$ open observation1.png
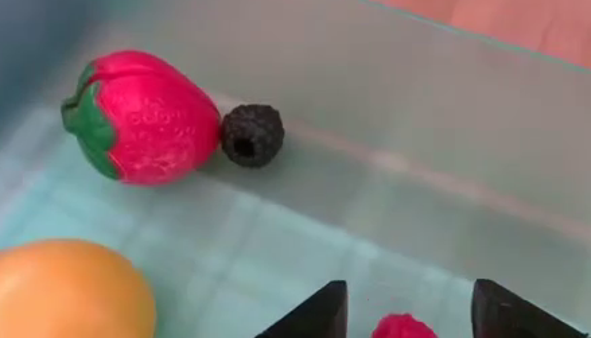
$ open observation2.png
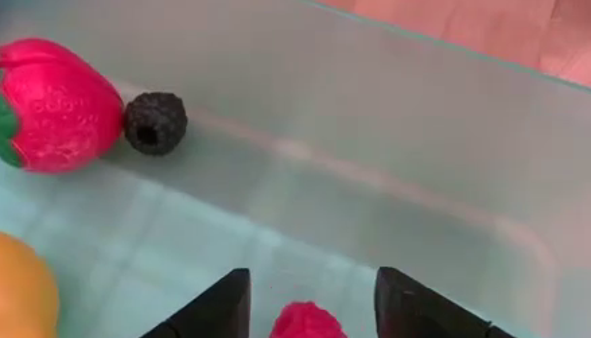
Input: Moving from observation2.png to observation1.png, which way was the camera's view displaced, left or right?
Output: left
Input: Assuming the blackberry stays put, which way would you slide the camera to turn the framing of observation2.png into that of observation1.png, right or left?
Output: left
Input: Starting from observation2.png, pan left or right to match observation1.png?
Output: left
